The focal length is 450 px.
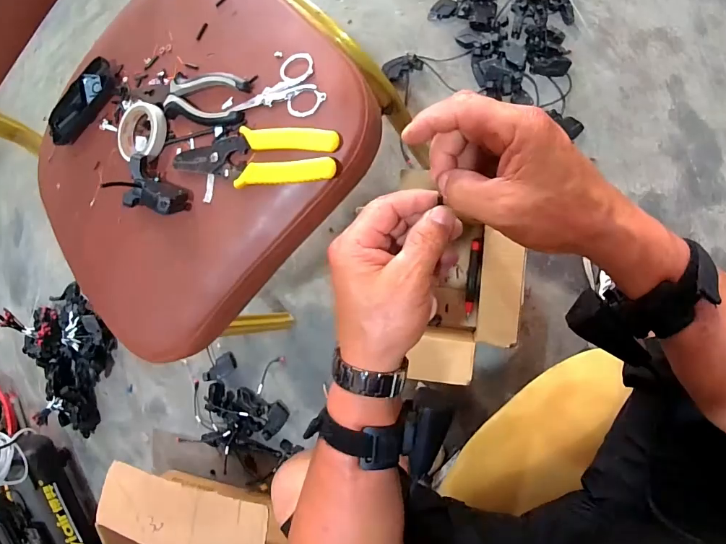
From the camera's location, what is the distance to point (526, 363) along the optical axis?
2.523ft

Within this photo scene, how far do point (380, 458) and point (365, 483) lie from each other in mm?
23

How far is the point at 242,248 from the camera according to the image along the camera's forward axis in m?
0.387

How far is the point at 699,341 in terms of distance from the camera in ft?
0.731

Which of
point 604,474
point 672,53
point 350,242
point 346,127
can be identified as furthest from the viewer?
point 672,53

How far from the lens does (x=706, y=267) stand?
0.719 ft

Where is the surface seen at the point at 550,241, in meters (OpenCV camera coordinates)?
(0.107, -0.017, 0.238)

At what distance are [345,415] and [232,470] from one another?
0.731 metres

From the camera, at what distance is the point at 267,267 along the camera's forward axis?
0.403 meters

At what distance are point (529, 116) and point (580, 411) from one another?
0.411 meters

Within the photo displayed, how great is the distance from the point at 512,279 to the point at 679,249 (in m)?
0.404

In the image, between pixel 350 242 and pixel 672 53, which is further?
pixel 672 53

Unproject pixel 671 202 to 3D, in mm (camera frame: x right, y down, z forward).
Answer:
(582, -124, 688)

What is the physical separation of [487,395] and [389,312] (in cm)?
58.1

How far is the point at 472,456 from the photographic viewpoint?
54.5 centimetres

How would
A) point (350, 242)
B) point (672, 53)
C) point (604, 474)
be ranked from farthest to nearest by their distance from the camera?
point (672, 53), point (604, 474), point (350, 242)

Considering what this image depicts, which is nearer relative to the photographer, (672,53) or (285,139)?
(285,139)

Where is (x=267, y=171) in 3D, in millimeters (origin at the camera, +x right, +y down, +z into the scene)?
(-82, -82, 363)

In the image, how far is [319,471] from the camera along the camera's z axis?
11.99 inches

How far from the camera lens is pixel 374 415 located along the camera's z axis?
296 millimetres

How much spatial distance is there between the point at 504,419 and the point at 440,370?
0.146 meters

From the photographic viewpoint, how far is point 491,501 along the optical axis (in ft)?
1.656
